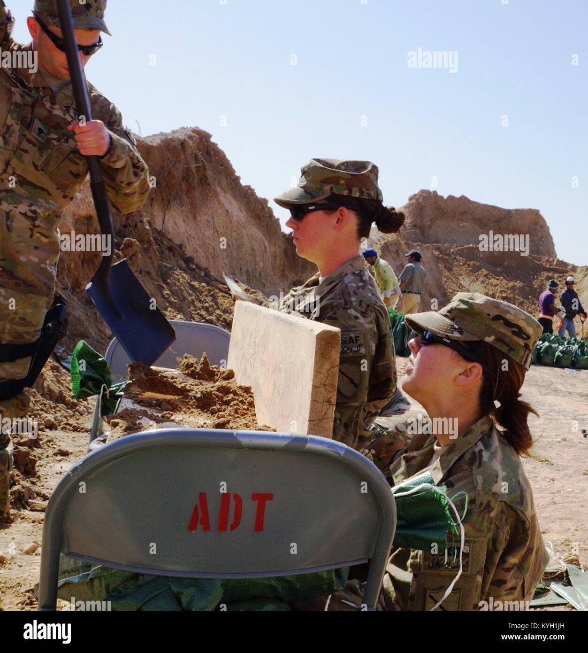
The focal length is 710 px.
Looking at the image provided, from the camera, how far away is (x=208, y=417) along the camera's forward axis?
2.47m

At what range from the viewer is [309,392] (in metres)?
1.96

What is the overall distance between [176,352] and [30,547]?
1284mm

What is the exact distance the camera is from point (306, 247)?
303cm

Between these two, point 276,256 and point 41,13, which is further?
point 276,256

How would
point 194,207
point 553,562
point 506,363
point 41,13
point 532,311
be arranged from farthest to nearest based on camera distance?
point 532,311 > point 194,207 > point 553,562 > point 41,13 > point 506,363

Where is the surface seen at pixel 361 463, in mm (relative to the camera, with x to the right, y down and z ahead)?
(142, 291, 1499)

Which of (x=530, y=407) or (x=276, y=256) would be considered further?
(x=276, y=256)

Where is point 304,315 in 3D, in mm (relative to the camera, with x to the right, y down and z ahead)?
(44, -47, 2996)

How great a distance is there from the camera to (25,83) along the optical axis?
353 centimetres

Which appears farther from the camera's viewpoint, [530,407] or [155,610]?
[530,407]

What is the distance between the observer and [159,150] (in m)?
16.9

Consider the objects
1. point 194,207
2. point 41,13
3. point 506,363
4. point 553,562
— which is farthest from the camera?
point 194,207

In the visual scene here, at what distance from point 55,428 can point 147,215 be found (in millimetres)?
10089

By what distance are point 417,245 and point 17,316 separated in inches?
1371

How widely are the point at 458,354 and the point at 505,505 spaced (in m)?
0.50

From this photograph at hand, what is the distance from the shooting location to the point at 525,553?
2.10 metres

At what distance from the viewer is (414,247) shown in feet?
120

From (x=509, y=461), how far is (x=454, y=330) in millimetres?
435

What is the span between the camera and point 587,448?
296 inches

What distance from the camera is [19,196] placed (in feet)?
11.6

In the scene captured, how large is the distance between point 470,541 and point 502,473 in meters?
0.24

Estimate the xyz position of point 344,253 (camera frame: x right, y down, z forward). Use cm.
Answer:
(21, -31, 301)
